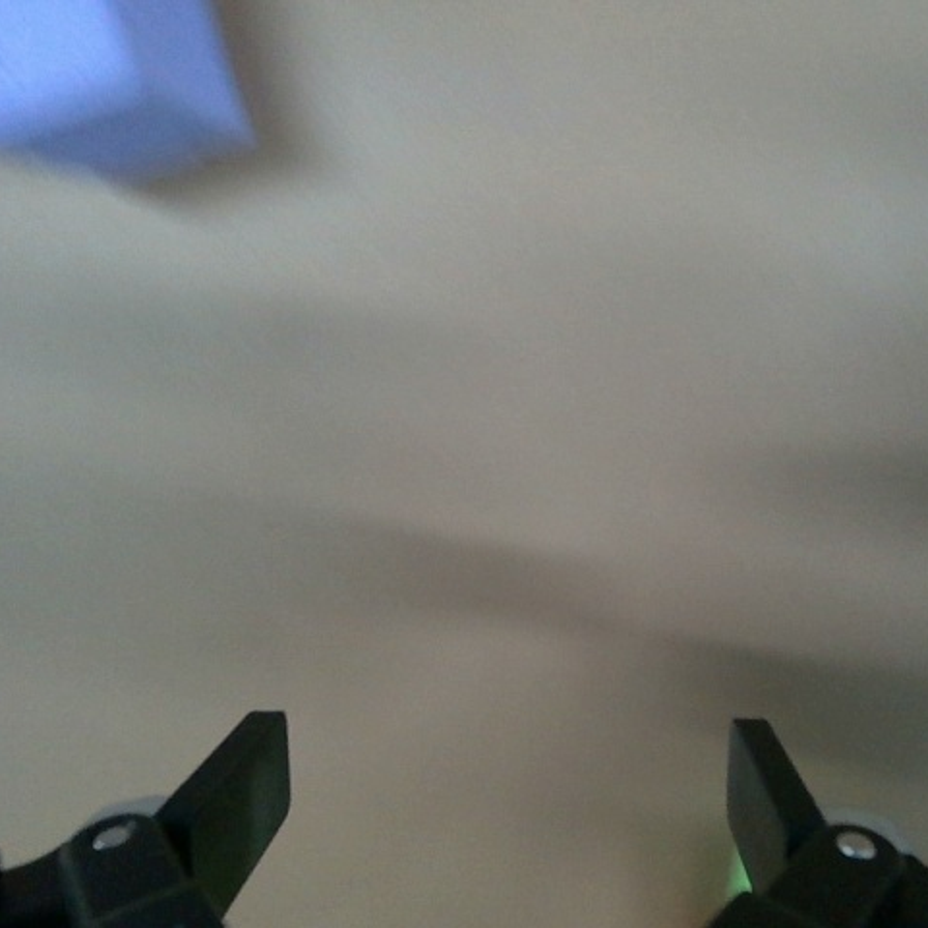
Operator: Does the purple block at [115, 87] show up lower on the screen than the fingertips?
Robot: no
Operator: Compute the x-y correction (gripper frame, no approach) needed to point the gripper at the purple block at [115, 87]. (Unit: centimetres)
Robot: left 11.4 cm, then up 16.6 cm
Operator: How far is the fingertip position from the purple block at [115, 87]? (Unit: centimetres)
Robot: 20.9 cm
